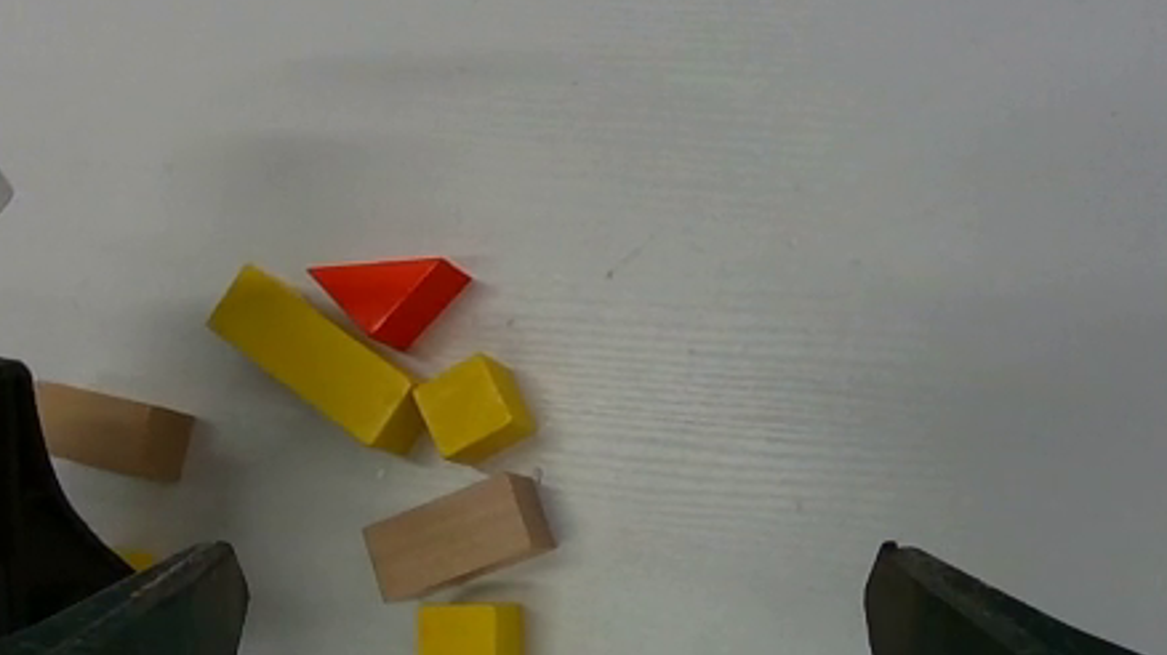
Q: If crop_x is updated from the yellow cube located at (470, 645)'s center x to the long yellow block located at (265, 318)'s center x, does the crop move toward the right or left?
A: Left
Q: Suppose the wooden block located at (488, 525) is moved to where the long yellow block located at (265, 318) now sits. Which way does it go in the image, left or right?
A: Left
